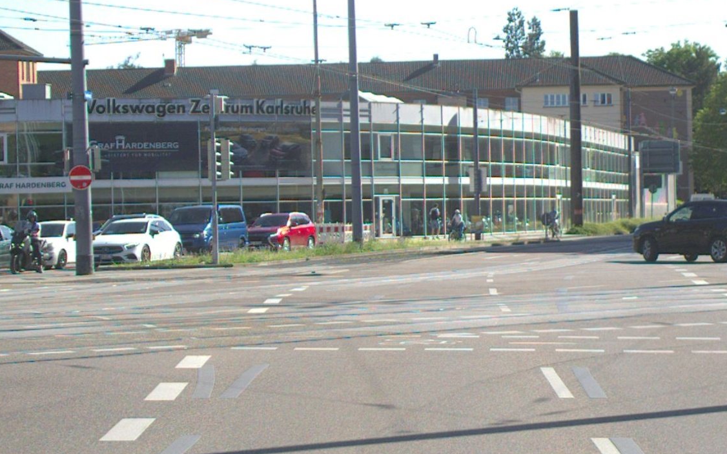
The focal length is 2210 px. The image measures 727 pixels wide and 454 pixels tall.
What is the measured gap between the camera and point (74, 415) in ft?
56.2

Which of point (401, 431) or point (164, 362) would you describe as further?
point (164, 362)

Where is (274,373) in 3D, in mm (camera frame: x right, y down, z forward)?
(-819, 1344, 20483)

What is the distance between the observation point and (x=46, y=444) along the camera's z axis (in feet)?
49.8

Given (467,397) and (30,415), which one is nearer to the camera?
(30,415)

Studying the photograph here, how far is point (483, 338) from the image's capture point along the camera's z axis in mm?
24692

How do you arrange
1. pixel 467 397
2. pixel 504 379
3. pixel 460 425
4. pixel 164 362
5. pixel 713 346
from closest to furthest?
pixel 460 425 < pixel 467 397 < pixel 504 379 < pixel 164 362 < pixel 713 346

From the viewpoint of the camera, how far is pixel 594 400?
18.1 m

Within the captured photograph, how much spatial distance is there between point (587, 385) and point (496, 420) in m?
3.06

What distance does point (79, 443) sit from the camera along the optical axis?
15.2 metres

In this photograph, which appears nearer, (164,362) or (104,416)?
(104,416)

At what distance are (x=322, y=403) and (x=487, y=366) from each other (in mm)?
3653

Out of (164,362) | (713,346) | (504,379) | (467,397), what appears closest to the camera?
(467,397)

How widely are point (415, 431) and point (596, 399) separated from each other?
2759mm

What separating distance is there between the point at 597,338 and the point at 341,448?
1027cm

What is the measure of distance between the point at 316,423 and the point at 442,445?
5.70ft

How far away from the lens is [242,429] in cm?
1607

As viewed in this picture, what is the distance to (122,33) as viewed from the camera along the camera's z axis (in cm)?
5532

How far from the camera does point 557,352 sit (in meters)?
22.9

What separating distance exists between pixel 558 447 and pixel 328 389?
4628 mm

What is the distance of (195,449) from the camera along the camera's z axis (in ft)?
48.2

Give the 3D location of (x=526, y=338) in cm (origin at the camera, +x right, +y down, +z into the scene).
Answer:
(182, 124, 2464)

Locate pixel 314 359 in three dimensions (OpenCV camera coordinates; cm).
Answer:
(-49, 131, 2208)
